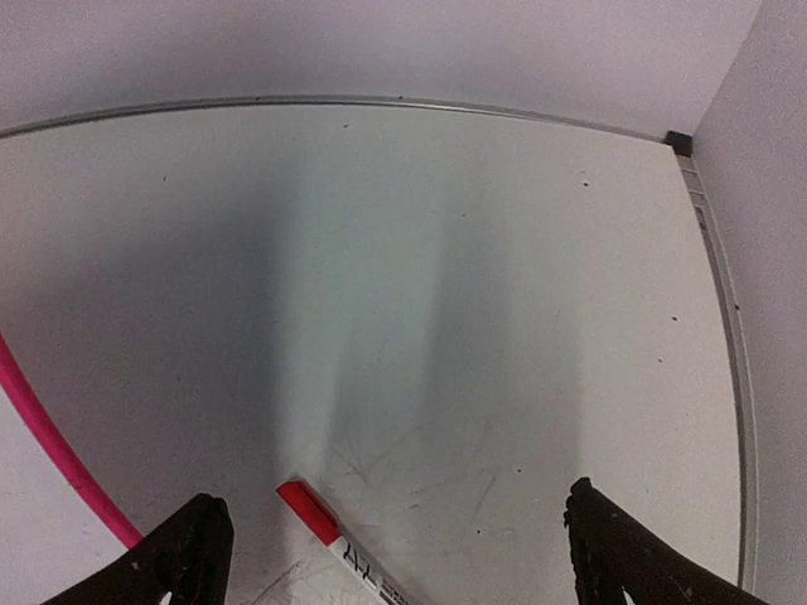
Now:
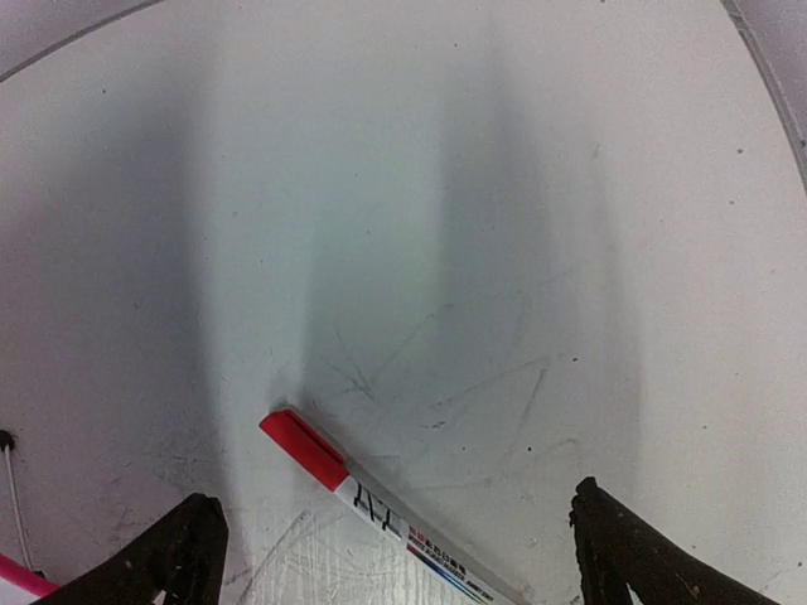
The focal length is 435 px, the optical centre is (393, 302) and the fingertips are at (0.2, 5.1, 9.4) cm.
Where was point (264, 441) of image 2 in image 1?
[276, 503]
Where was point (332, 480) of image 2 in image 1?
[328, 538]
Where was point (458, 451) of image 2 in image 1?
[425, 528]
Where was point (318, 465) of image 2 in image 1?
[318, 525]
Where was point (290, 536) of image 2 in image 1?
[285, 579]
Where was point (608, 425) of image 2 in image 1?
[539, 520]
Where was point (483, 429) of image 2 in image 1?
[446, 513]
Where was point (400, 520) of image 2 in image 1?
[376, 573]
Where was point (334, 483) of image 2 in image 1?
[329, 540]
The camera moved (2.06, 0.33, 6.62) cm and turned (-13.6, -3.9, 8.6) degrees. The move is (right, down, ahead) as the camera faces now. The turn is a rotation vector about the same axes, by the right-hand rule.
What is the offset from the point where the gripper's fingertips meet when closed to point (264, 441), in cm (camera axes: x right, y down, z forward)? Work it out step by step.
In image 1: (276, 503)
Lens distortion: large, but it has little effect on this depth
With the camera's turn undone = (276, 503) rotated by (13.6, 3.9, -8.6) degrees = (336, 398)
Shift in x = 336 - 264 = 72 px
Pixels from centre = 336 - 393 = -57 px
Depth = (focal length * move right - pixels from centre * move ahead) / shift = (435 * 2.06 - (-57) * 6.62) / 72 = (896.1 - (-377.34)) / 72 = 1273.44 / 72 = 17.7 cm
Right of the camera ~ -5.6 cm
Down from the camera ~ 6.0 cm
Offset = (right, down, depth) - fingertips = (-5.6, 6.0, 17.7) - (0.2, 5.1, 9.4) = (-5.8, 0.9, 8.3) cm
If I closed now, would that point be between the fingertips? no
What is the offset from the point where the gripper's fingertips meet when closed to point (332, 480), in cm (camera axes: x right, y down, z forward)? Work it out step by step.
In image 1: (328, 538)
Lens distortion: too large to triangulate
Depth ~ 16.7 cm
Right of the camera ~ -2.5 cm
Down from the camera ~ 7.3 cm
Offset = (right, down, depth) - fingertips = (-2.5, 7.3, 16.7) - (0.2, 5.1, 9.4) = (-2.7, 2.2, 7.3) cm
If I closed now, would that point be between the fingertips? no
